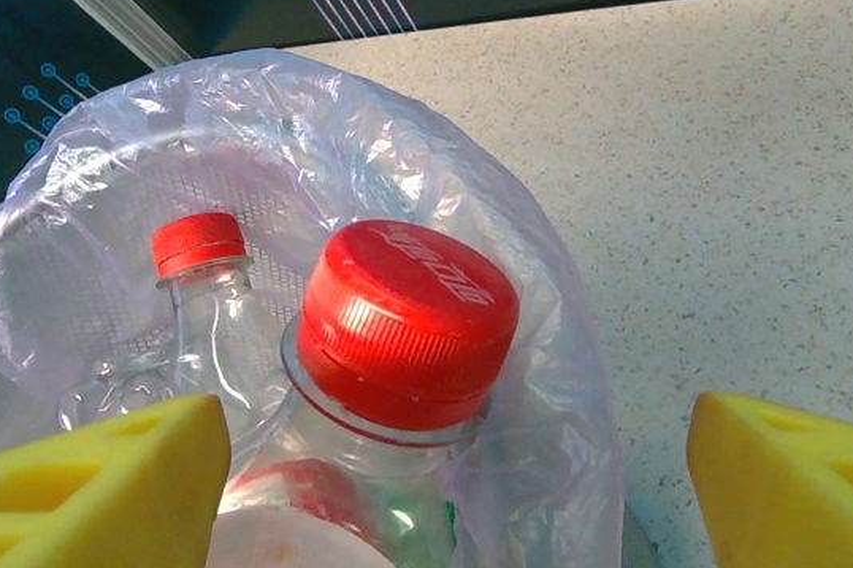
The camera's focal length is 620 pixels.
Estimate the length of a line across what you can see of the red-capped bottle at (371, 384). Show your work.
Real size ≈ 3.1 cm
Opposite edges: (282, 355), (479, 420)
Size in pixels = √((479 - 282)² + (420 - 355)²) = 207 px
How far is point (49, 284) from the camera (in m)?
0.226
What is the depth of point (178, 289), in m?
0.208
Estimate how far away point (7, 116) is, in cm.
74.3
